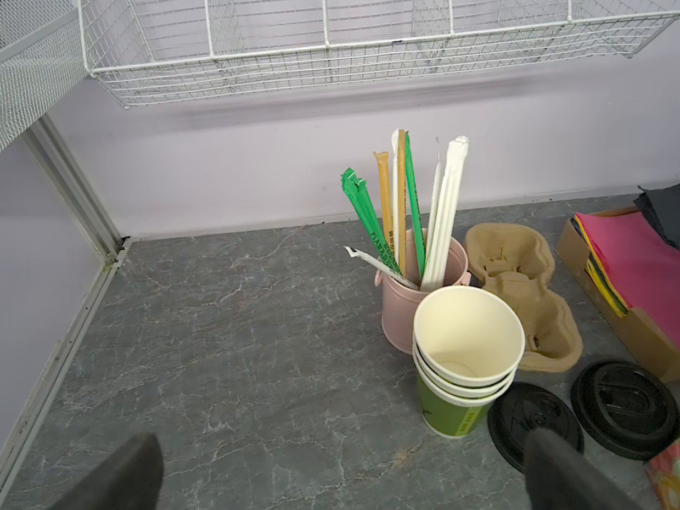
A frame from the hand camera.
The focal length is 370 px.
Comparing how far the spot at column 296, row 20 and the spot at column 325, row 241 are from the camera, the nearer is the spot at column 296, row 20.
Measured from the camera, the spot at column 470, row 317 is 35.1 cm away.
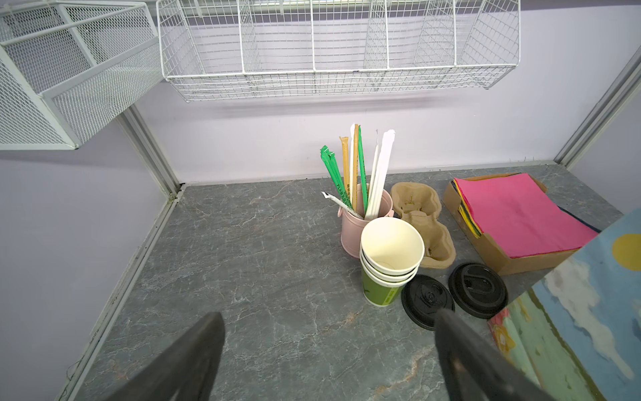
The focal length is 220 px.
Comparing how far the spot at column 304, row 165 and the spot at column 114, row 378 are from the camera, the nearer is the spot at column 114, row 378.
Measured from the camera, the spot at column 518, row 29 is 37.1 cm away.
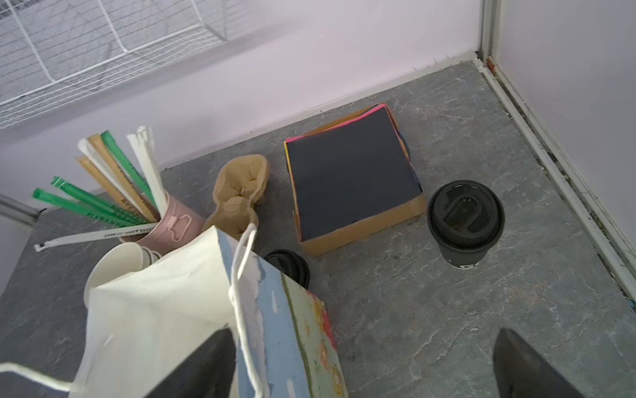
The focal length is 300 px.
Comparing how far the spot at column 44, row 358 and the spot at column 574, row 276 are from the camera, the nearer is the spot at column 574, row 276.
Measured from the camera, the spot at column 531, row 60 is 48.3 cm away.
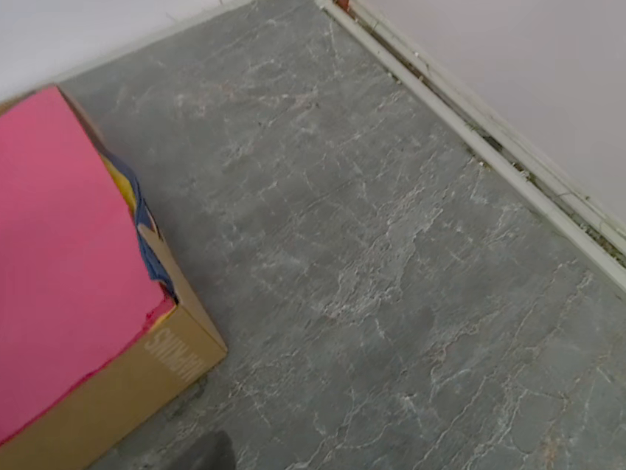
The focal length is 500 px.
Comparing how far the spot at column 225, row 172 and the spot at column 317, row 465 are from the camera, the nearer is the spot at column 317, row 465.
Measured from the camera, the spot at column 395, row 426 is 26.4 cm away.
